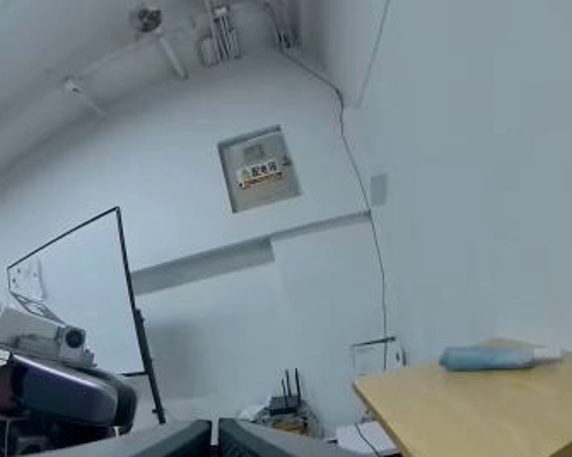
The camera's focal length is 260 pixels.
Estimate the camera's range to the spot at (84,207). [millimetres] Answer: Maybe 1710 mm.
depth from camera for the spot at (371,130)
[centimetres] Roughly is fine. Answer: That's 166 cm.
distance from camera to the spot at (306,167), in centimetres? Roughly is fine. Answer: Close to 178 cm.
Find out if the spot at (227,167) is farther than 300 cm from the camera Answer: no
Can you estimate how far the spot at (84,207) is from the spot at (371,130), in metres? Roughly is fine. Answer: 2.15 m
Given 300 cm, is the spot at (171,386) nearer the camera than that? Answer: yes
